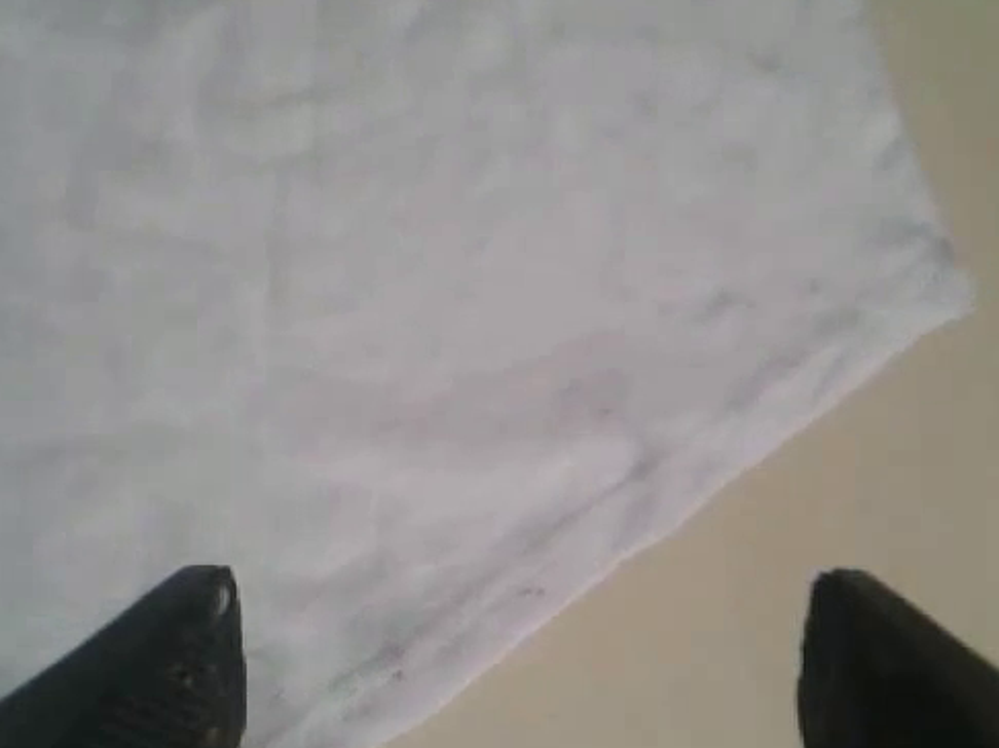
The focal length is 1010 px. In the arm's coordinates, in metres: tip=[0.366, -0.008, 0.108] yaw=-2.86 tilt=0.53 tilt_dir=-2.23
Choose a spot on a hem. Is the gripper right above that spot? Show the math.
Hem: pixel (547, 594)
Spot straight below the gripper: (270, 463)
Error right in the picture: about 0.076 m
Error up in the picture: about -0.041 m
Picture right, in the arm's axes = (cos(yaw), sin(yaw)) = (cos(-2.86), sin(-2.86)) = (-0.961, -0.278)
Picture up, in the arm's axes = (-sin(yaw), cos(yaw)) = (0.278, -0.961)
Move = error right * picture right + error up * picture up = 0.076 * (-0.961, -0.278) + (-0.041) * (0.278, -0.961) = (-0.084, 0.018) m
Target = tip + move = (0.366, -0.008) + (-0.084, 0.018) = (0.282, 0.010) m
Length of the move = sqrt((-0.084)^2 + 0.018^2) = 0.086 m
Lined up (within 0.02 m)? 0.086 >= 0.02, so no
